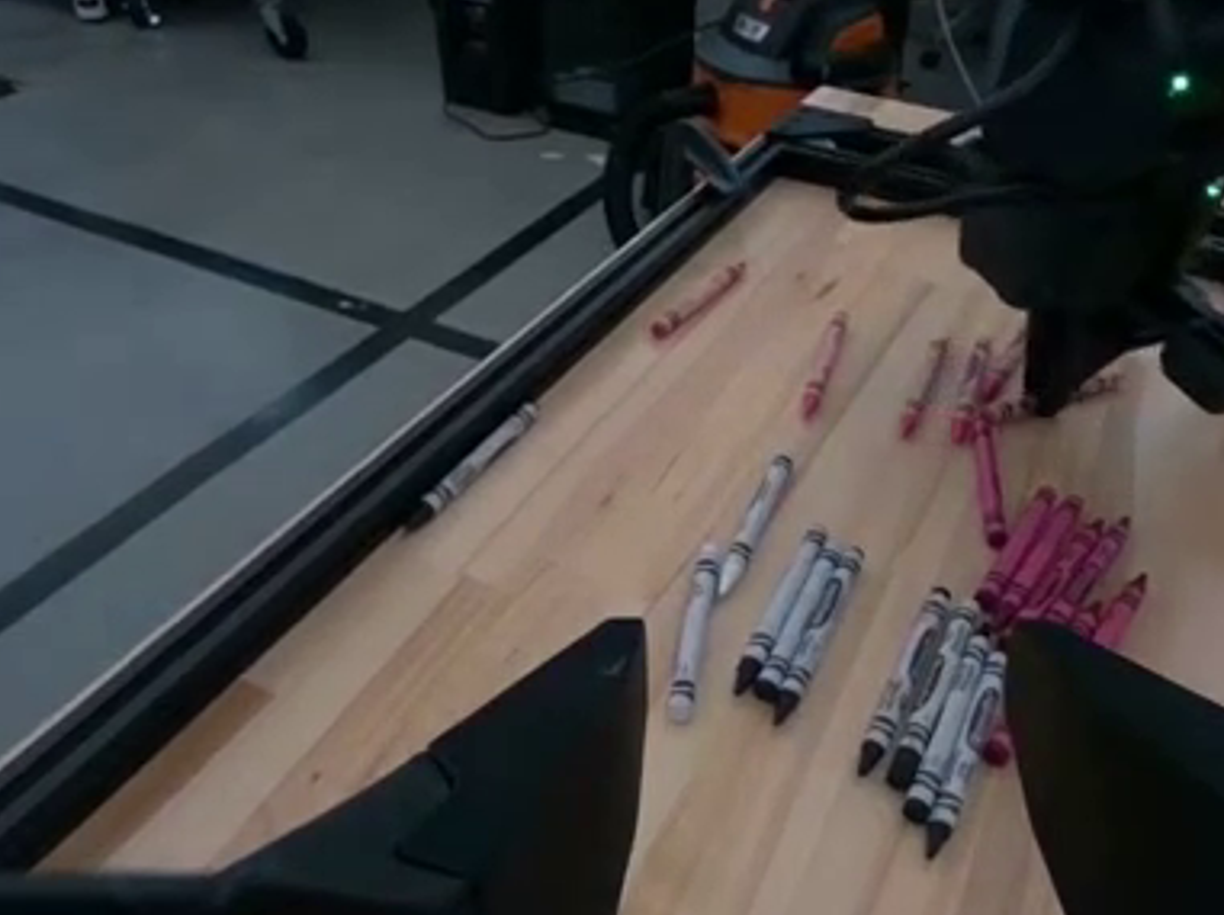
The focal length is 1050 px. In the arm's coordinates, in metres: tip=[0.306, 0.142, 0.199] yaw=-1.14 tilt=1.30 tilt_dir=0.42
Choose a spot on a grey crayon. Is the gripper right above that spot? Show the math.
Grey crayon: pixel (769, 492)
Going straight down, the gripper lands: below the image
Error right in the image ≈ 0.006 m
Error up in the image ≈ 0.278 m
Image right, in the arm's axes = (cos(yaw), sin(yaw)) = (cos(-1.14), sin(-1.14)) = (0.418, -0.909)
Image up, in the arm's axes = (-sin(yaw), cos(yaw)) = (0.909, 0.418)
Move = error right * image right + error up * image up = 0.006 * (0.418, -0.909) + 0.278 * (0.909, 0.418) = (0.255, 0.111) m
Goal = tip + move = (0.306, 0.142) + (0.255, 0.111) = (0.561, 0.253) m
Length of the move = sqrt(0.255^2 + 0.111^2) = 0.278 m
Lined up (within 0.02 m)? 0.278 >= 0.02, so no
